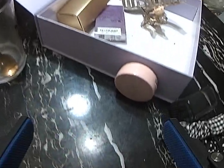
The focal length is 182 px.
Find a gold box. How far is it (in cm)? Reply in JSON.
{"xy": [84, 6], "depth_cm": 27.0}
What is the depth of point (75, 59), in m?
0.266
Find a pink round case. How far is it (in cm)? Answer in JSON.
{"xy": [135, 81], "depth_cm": 19.8}
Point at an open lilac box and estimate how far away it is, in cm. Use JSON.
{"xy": [175, 76], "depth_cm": 19.2}
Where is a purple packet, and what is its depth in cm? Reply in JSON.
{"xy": [110, 24], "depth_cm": 29.3}
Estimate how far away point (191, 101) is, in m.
0.176
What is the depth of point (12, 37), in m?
0.203
